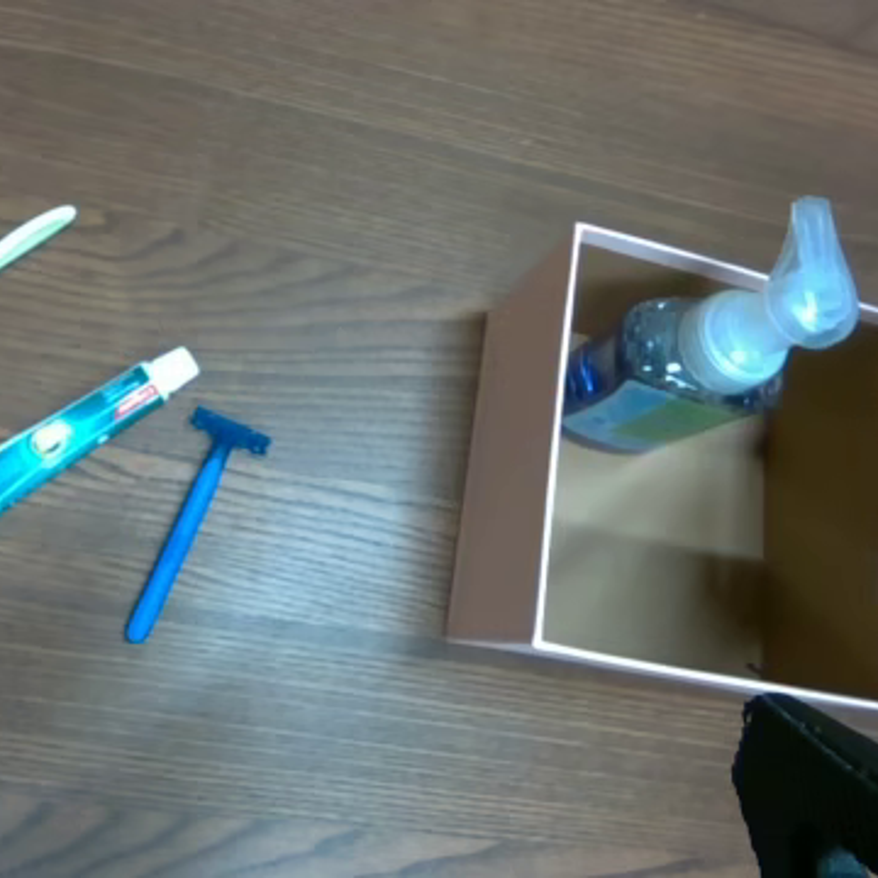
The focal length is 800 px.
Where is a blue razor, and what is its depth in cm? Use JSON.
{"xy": [232, 435], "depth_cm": 38.9}
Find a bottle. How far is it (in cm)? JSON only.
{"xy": [676, 376], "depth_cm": 34.2}
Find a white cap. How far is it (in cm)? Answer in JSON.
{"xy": [171, 369], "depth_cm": 38.0}
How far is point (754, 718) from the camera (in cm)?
9.3
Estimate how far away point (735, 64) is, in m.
0.532
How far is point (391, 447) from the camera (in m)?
0.417
